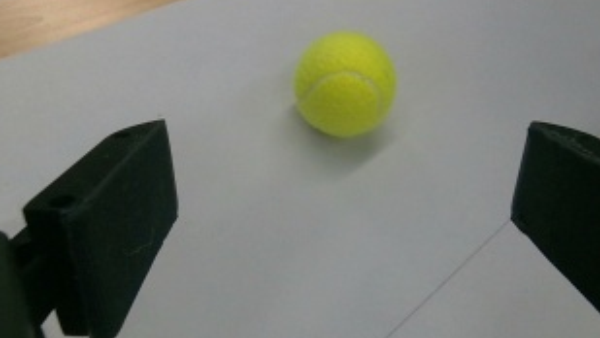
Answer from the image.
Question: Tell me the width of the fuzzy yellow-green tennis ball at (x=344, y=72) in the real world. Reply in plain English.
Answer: The true width of the fuzzy yellow-green tennis ball at (x=344, y=72) is 6.1 cm.

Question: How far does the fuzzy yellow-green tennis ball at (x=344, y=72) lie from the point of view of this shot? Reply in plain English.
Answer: The image puts the fuzzy yellow-green tennis ball at (x=344, y=72) at a depth of 24.5 cm.

